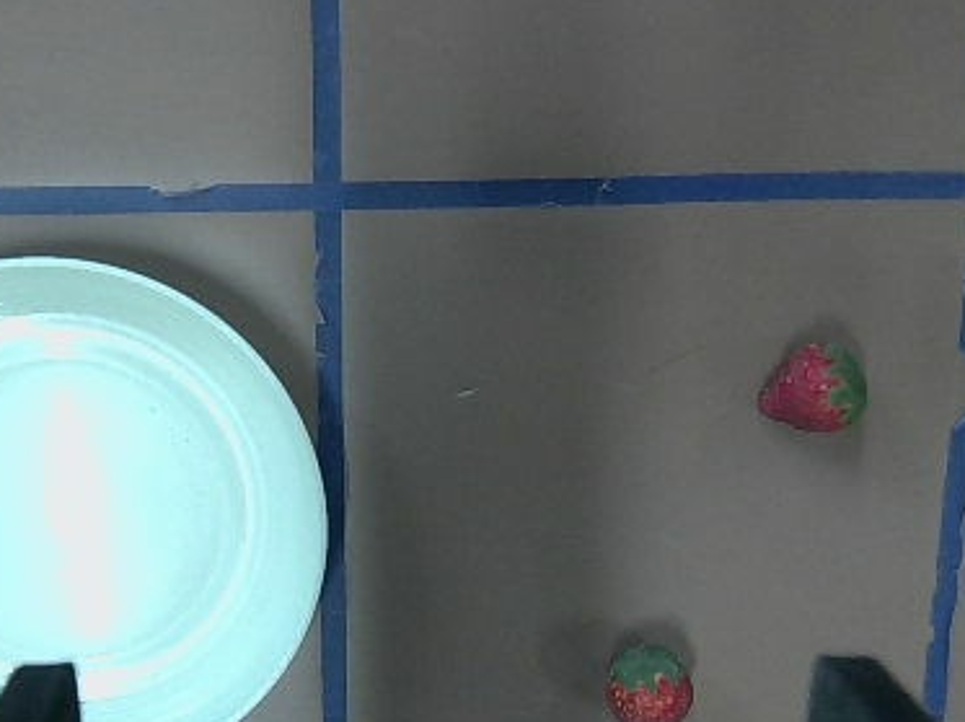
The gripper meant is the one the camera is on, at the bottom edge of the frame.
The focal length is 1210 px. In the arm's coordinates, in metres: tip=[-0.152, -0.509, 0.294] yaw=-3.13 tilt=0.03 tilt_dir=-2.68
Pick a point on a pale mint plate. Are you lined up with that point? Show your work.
Pale mint plate: at (42, 467)
Going straight down, the gripper lands at: (380, 352)
Gap right in the image ≈ -0.126 m
Gap up in the image ≈ -0.040 m
Image right, in the arm's axes = (cos(yaw), sin(yaw)) = (cos(-3.13), sin(-3.13)) = (-1.000, -0.012)
Image up, in the arm's axes = (-sin(yaw), cos(yaw)) = (0.012, -1.000)
Move = gap right × image right + gap up × image up = -0.126 × (-1.000, -0.012) + (-0.040) × (0.012, -1.000) = (0.126, 0.042) m
Target = tip + move = (-0.152, -0.509) + (0.126, 0.042) = (-0.026, -0.467) m
Distance to move = √(0.126² + 0.042²) = 0.133 m
Lined up (within 0.02 m)? 0.133 ≥ 0.02, so no
